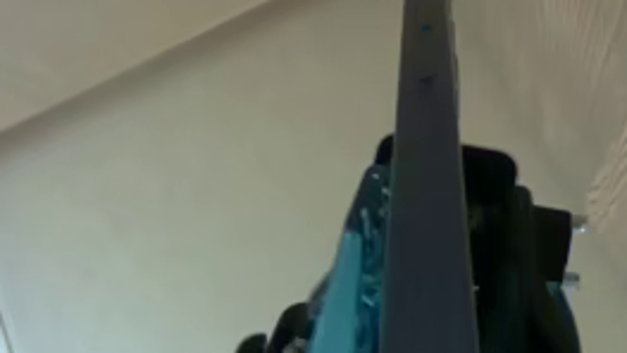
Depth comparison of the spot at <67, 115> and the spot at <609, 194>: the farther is the spot at <67, 115>.
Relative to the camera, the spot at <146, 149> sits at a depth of 1024 millimetres.
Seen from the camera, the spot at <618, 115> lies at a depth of 541 millimetres.
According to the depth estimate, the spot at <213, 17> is 928 millimetres from the camera.
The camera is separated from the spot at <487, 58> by 924 millimetres.
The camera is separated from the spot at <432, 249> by 88 millimetres.
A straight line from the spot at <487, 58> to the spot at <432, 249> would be 872 millimetres long.
